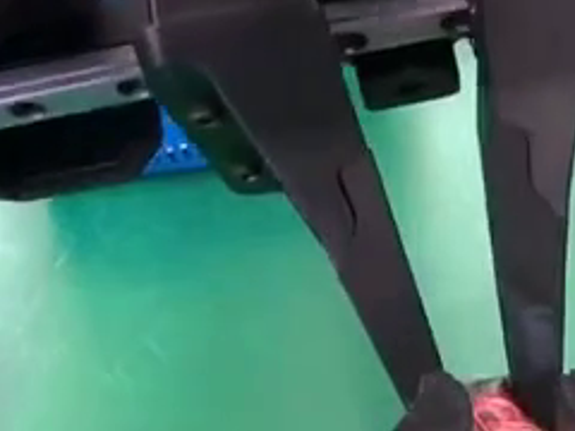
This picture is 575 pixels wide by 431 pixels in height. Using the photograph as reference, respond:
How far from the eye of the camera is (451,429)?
8.3 centimetres

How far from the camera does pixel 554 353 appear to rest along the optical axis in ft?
0.37

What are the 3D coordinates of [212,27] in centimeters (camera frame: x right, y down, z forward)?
(-1.1, -2.8, 12.4)

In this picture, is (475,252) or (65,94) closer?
(65,94)

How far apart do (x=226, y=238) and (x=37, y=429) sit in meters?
0.11

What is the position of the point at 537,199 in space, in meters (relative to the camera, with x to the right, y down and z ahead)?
(0.039, -0.003, 0.117)

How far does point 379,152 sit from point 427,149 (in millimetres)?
23

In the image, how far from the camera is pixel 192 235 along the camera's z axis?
35.7 centimetres

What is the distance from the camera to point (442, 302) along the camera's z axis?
0.954 ft

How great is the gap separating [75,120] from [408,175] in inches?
8.12

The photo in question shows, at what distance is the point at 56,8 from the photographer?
14.4 cm

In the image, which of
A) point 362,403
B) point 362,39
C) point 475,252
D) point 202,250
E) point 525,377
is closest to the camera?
point 525,377

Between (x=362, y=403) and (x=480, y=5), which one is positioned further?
(x=362, y=403)

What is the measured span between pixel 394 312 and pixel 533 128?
36 mm

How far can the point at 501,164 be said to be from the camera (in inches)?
4.69

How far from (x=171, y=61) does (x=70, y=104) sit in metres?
0.04

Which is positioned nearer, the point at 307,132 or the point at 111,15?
the point at 307,132

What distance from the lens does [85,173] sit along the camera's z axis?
18.0cm

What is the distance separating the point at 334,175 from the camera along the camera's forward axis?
12.4 cm

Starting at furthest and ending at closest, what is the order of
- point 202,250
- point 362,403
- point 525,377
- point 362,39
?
point 202,250, point 362,403, point 362,39, point 525,377

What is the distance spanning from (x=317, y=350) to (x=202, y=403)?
4.4cm

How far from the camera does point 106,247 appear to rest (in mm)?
362

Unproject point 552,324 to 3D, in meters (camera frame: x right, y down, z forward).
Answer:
(0.041, 0.017, 0.115)
